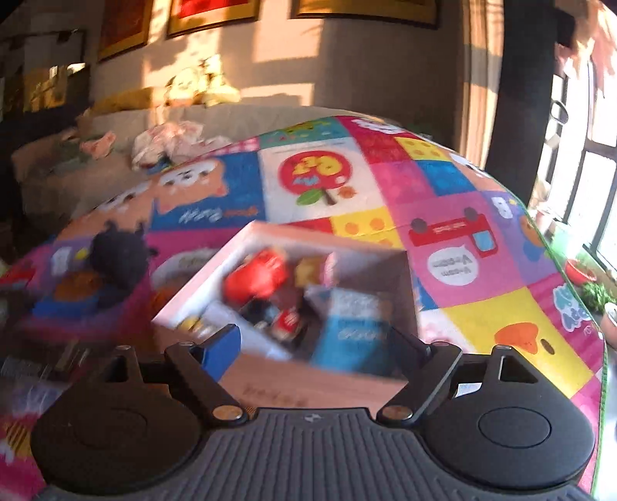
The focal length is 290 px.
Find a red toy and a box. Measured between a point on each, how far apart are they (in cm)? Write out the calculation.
Red toy: pixel (264, 272), depth: about 29.3 cm
Box: pixel (367, 266), depth: about 33.1 cm
Offset in the image plane: about 11.3 cm
Depth offset = 33.1 - 29.3 = 3.8 cm
Straight-line distance = sqrt(offset in the image plane^2 + depth offset^2) = sqrt(11.3^2 + 3.8^2) = 11.9 cm
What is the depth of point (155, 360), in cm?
8.0
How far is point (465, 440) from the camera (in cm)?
4.3
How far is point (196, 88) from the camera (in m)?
1.285
